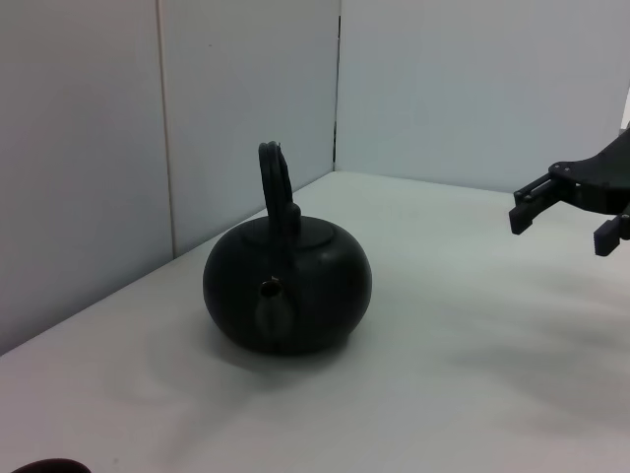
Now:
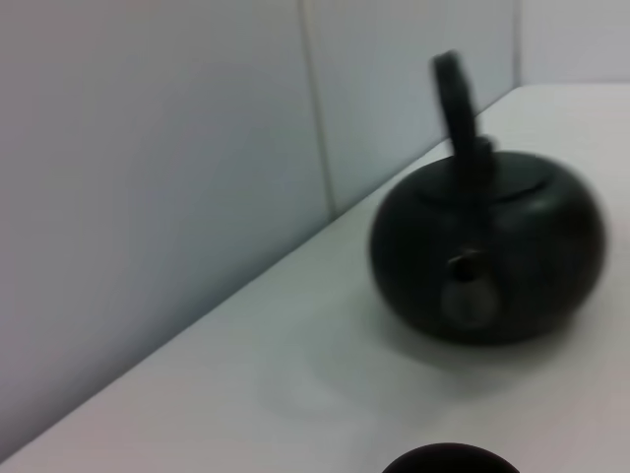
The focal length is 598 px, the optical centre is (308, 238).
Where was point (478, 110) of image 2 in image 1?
[298, 185]
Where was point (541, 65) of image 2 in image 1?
[352, 156]
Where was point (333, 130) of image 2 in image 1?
[180, 187]
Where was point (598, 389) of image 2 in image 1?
[356, 386]
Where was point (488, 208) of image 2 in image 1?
[292, 254]
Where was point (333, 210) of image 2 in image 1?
[174, 253]
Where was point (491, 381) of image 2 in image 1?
[285, 381]
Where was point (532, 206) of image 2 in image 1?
[321, 255]
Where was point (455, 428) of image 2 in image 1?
[256, 411]
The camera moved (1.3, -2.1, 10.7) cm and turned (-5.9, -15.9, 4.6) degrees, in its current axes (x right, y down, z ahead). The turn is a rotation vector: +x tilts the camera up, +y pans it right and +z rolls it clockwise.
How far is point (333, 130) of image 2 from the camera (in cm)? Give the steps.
Match in image 1: (180, 187)
Lens distortion: small
With the camera's turn undone = (180, 187) rotated by (5.9, 15.9, -4.6) degrees = (341, 129)
Shift in x = 341 − 333 = 8 px, too small to triangulate
Depth ≈ 50.1 cm
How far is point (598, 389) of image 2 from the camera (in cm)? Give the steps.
Match in image 1: (356, 386)
Lens distortion: small
With the camera's turn undone = (356, 386) rotated by (5.9, 15.9, -4.6) degrees = (539, 318)
Shift in y = 318 − 389 = -71 px
Pixels from centre = 318 − 238 = 80 px
Depth = (focal length × move down − pixels from centre × move ahead) / shift = (598 × (-2.1) − 80 × 10.7) / (-71) = (-1255.8 − 856) / (-71) = -2111.8 / (-71) = 29.7 cm
